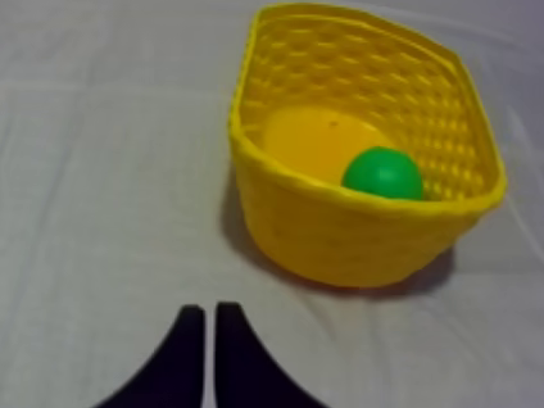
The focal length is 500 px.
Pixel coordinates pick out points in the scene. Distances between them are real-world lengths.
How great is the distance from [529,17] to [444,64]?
0.38 meters

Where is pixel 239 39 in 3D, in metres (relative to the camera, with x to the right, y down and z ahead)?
(-0.034, -0.182, 0.529)

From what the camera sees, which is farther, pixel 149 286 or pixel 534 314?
pixel 534 314

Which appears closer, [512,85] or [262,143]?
[262,143]

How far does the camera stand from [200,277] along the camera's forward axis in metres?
0.32

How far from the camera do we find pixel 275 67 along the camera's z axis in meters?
0.41

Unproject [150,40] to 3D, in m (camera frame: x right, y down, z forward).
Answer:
(-0.128, -0.176, 0.503)

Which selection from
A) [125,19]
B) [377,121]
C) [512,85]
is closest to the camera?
[377,121]

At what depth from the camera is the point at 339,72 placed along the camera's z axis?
43.1cm

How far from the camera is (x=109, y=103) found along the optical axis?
1.389 ft

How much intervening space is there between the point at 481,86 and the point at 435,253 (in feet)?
1.13

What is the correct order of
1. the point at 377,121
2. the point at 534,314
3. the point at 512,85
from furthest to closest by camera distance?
1. the point at 512,85
2. the point at 377,121
3. the point at 534,314

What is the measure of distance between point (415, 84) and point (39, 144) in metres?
0.32

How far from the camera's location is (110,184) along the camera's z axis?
14.24 inches

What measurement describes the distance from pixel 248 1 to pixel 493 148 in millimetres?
401

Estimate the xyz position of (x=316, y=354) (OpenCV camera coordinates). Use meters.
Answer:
(0.029, 0.094, 0.302)

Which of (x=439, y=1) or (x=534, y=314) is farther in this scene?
(x=439, y=1)

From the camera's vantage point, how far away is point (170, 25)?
531mm

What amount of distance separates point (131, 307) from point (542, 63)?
27.25 inches

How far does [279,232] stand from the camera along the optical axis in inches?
11.82

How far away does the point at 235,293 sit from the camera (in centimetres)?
32.2

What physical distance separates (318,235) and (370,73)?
0.675 feet

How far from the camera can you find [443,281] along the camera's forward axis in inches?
14.25
